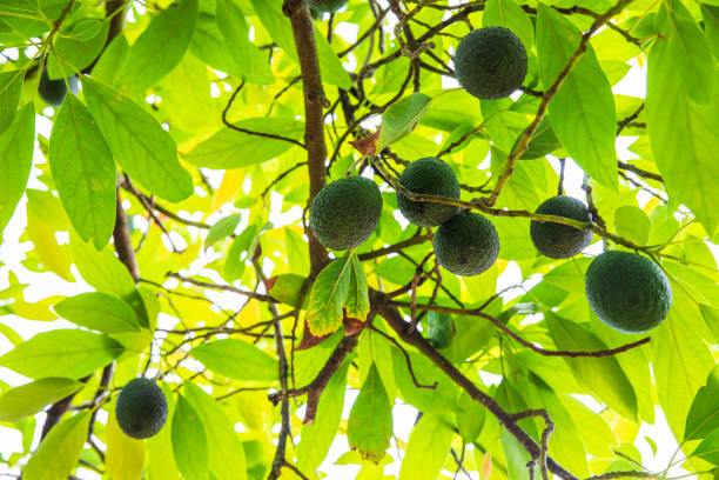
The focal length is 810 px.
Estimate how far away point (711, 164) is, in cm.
66.1
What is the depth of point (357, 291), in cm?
80.6
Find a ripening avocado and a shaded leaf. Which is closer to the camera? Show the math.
Ripening avocado: pixel (627, 291), depth ~ 72.6 cm
Shaded leaf: pixel (84, 172), depth ~ 81.8 cm
Comparison: 72.6 < 81.8
Closer: ripening avocado
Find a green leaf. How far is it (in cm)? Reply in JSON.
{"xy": [577, 98], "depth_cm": 72.5}
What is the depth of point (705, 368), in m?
0.815
